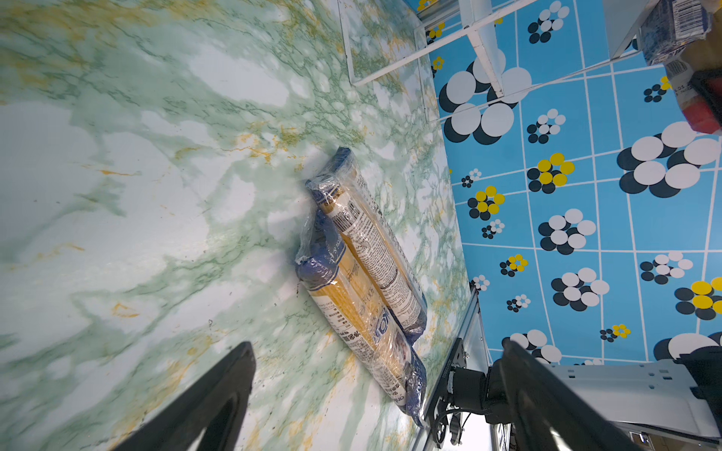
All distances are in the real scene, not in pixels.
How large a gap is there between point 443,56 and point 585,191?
1.570 ft

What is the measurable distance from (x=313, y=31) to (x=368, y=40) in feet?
0.43

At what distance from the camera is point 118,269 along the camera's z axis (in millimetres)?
139

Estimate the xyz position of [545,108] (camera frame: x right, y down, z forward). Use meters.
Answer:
(0.402, -0.223, 0.605)

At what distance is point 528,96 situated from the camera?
61.9 cm

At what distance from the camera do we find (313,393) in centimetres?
23.6

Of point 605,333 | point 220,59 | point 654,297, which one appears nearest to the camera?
point 220,59

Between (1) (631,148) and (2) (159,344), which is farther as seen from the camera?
(1) (631,148)

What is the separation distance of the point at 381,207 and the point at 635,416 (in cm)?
40.5

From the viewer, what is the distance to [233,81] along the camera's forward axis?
206 millimetres

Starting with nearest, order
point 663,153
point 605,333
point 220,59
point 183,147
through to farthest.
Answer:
point 183,147 → point 220,59 → point 663,153 → point 605,333

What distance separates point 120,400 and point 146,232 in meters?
0.08

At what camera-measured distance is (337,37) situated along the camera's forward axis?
33.1 cm

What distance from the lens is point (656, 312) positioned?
0.57 m

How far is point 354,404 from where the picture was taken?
28.0 centimetres

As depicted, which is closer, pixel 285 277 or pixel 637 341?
pixel 285 277

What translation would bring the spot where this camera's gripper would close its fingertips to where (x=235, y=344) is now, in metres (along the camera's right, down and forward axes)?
(-0.102, 0.041, 0.090)

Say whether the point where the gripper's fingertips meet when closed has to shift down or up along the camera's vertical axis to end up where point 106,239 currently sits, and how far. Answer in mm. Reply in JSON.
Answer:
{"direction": "up", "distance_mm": 36}

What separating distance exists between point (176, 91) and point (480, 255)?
2.467 ft

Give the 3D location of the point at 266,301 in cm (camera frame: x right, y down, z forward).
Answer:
(-9.1, 7.1, 20.8)

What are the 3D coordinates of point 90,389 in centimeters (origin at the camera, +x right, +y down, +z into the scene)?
(-14.2, 8.4, 12.6)

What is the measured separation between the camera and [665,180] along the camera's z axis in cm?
52.3

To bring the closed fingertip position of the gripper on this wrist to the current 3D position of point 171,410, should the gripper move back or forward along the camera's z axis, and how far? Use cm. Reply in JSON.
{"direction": "back", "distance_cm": 3.2}

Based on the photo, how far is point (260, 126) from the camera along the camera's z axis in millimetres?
222

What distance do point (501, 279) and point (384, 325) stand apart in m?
0.57

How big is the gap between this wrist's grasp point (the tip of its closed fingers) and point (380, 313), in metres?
0.19

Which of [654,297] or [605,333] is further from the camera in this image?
[605,333]
